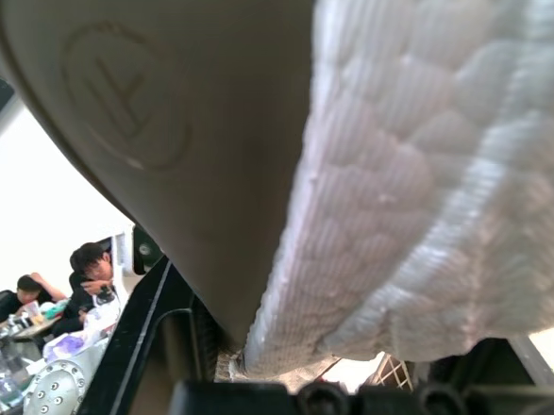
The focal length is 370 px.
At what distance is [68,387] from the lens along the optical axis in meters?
0.283

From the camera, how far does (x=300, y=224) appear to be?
2.58 inches

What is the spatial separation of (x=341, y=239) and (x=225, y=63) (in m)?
0.035

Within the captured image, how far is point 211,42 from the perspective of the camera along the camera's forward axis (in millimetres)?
54

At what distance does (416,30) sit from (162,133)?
0.136 feet

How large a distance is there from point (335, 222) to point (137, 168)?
37 mm

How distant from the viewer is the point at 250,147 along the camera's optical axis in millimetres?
62

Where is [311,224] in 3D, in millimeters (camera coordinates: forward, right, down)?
(65, 6, 3)

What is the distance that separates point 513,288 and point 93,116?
81mm

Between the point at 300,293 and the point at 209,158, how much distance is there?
2.8 centimetres

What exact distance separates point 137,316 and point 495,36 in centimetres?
7.1

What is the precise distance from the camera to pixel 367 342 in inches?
2.66

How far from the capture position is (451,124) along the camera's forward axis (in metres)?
0.055

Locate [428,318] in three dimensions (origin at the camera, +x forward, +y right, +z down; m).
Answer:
(0.069, 0.028, 0.021)

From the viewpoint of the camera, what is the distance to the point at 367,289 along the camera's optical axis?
0.225 ft

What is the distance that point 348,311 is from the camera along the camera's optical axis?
6.7 cm

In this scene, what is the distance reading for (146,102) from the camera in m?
0.059

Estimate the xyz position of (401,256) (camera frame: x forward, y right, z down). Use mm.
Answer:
(68, 23, 9)
